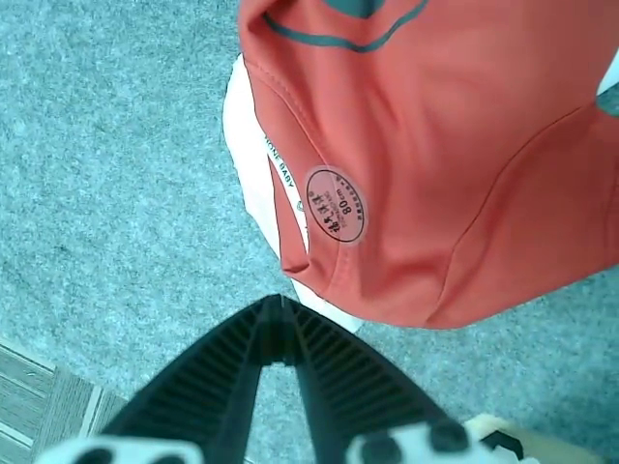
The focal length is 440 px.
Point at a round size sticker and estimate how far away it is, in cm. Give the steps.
Location: (334, 200)
Endpoints: (320, 167), (351, 242)
Apparent span = sqrt((351 - 320)**2 + (242 - 167)**2) = 81 px
True span ~ 3.5 cm
Depth = focal length * true span / apparent span = 440 * 3.5 / 81 = 19.0 cm
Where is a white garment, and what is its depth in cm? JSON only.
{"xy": [248, 144], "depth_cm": 22.3}
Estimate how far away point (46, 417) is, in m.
1.097
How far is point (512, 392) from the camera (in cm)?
23.5
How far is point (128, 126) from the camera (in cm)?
26.2
